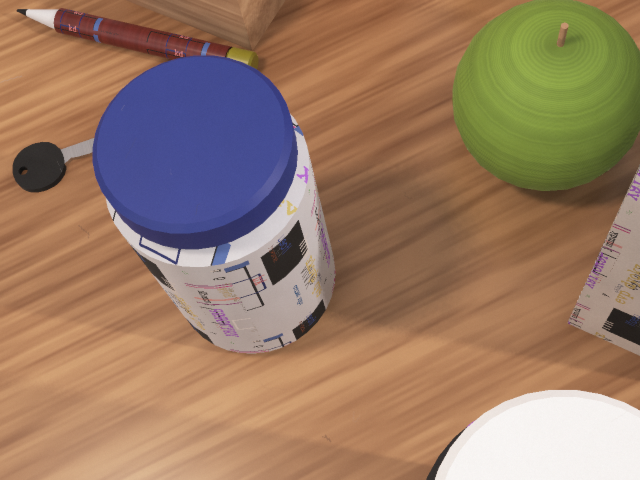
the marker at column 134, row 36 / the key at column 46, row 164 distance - 6.8 centimeters
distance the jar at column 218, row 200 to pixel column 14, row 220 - 16.9 centimeters
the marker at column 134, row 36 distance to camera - 39.5 centimeters
